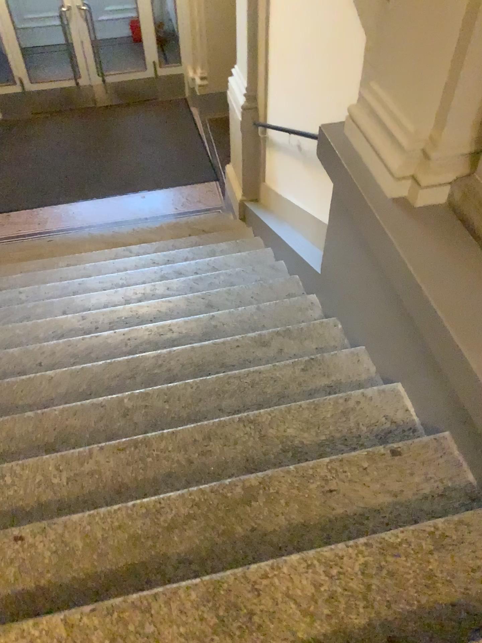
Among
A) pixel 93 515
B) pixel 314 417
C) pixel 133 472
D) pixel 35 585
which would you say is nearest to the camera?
pixel 35 585

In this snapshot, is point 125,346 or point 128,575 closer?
point 128,575

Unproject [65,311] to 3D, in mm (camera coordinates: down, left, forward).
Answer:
(-22, 1151, 3500)

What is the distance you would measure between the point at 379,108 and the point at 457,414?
1223 mm

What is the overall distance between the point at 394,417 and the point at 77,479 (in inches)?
48.9

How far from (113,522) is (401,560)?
0.88 metres

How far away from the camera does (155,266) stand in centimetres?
423

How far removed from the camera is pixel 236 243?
459 centimetres

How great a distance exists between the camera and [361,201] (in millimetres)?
2141

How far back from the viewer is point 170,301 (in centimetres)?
348

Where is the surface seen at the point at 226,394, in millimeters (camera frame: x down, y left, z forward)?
(360, 63, 2402)

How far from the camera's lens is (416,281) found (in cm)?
176

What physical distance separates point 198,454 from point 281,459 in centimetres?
32

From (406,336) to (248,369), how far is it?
80cm

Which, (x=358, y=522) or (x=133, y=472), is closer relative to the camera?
(x=358, y=522)

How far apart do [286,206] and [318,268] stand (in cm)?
95

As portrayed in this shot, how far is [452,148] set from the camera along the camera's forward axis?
1.90 m

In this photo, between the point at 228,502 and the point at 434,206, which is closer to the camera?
the point at 228,502

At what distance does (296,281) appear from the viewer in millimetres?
3570

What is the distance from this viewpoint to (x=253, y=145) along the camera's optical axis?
179 inches

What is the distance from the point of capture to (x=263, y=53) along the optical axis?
12.9 ft

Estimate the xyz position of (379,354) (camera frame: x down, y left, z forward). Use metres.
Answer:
(0.18, -0.63, 2.40)

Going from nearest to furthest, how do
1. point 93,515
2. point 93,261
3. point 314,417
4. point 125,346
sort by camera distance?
point 93,515 < point 314,417 < point 125,346 < point 93,261
